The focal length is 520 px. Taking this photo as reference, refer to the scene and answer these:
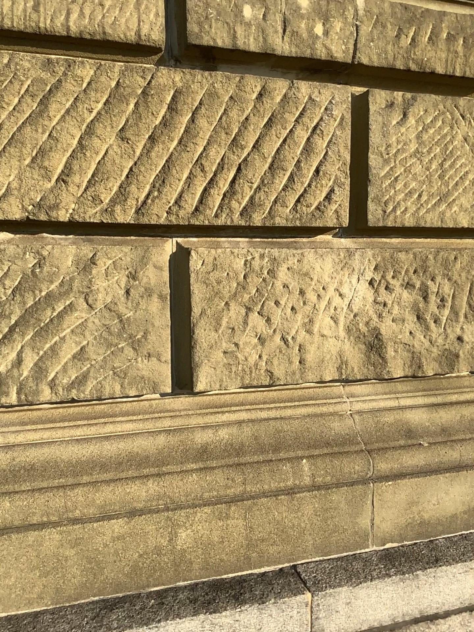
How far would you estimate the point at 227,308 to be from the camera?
5.26 feet

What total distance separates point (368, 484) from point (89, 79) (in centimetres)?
147

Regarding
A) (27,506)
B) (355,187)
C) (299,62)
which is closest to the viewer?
(27,506)

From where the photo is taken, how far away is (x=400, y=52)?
5.55 feet

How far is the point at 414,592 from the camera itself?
5.13 feet

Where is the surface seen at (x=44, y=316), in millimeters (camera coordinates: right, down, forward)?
(-526, 19, 1441)

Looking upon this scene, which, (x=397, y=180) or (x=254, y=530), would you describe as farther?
(x=397, y=180)

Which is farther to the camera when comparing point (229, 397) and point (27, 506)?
point (229, 397)

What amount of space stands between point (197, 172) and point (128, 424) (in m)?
0.78

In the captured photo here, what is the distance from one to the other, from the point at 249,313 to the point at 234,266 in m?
0.15

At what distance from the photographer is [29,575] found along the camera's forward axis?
138cm

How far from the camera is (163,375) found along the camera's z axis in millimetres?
1556

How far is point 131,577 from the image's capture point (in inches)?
57.6

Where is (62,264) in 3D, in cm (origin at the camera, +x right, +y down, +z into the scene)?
(-48, -12, 146)

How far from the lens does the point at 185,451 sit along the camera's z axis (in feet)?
5.19

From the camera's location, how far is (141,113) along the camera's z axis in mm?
1485

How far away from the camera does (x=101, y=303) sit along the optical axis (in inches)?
58.5

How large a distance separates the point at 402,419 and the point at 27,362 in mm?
1229

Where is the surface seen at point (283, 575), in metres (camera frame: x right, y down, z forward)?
(0.14, 0.78, 1.54)

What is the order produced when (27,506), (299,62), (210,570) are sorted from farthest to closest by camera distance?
(299,62) > (210,570) > (27,506)

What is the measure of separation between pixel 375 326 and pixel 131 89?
41.7 inches

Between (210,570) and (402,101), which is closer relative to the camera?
(210,570)

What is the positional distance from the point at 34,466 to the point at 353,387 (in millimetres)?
1062
